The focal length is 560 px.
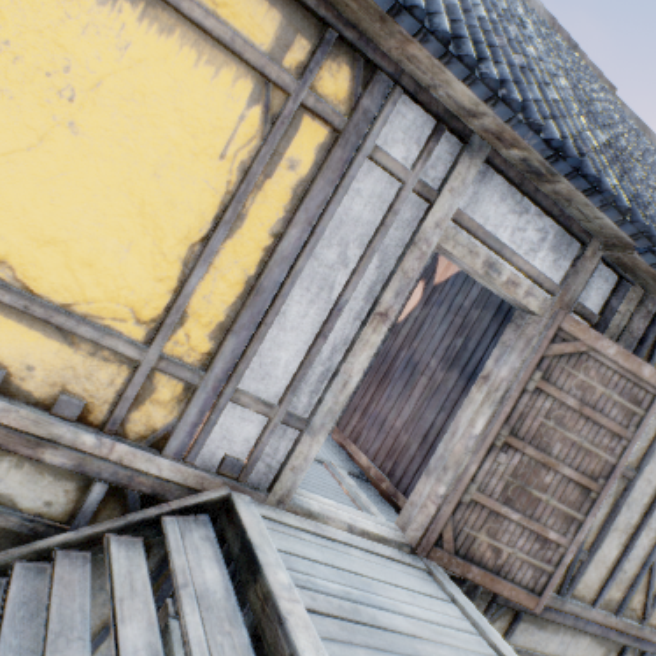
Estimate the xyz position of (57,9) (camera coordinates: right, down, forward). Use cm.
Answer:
(-132, -156, 276)

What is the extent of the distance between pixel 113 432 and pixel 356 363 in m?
1.58

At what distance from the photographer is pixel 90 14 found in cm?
281

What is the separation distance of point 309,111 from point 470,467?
284 cm

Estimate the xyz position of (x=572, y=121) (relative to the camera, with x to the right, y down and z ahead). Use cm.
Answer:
(180, -151, 406)

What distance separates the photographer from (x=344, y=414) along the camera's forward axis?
732cm

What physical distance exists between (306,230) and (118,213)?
3.54 ft

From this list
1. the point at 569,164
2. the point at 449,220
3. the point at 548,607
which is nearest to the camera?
the point at 569,164

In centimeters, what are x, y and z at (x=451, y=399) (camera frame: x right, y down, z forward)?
(129, 74, 581)

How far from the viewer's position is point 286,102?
10.6ft

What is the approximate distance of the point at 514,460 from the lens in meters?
4.37

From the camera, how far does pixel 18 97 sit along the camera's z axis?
110 inches

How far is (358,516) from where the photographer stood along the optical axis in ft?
14.3

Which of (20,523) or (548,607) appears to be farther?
(548,607)

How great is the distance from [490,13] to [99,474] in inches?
167

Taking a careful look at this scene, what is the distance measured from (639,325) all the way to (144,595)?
4.33 meters

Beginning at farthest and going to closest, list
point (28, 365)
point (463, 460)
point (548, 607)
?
point (548, 607)
point (463, 460)
point (28, 365)

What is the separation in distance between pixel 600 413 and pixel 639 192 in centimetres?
175

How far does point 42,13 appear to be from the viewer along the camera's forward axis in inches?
108

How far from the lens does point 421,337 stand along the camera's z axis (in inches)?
264

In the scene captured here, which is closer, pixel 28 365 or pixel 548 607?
pixel 28 365

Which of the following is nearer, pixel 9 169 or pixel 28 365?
pixel 9 169

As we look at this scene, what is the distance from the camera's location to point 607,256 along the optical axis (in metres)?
4.25
